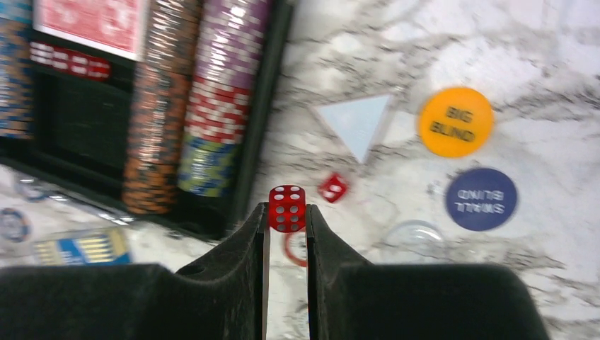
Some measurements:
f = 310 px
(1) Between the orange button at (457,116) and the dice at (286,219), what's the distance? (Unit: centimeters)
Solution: 14.9 cm
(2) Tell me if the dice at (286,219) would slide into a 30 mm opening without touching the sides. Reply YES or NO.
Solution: YES
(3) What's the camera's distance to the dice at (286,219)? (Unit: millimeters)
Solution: 134 mm
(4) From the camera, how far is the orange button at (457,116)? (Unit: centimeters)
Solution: 21.0 cm
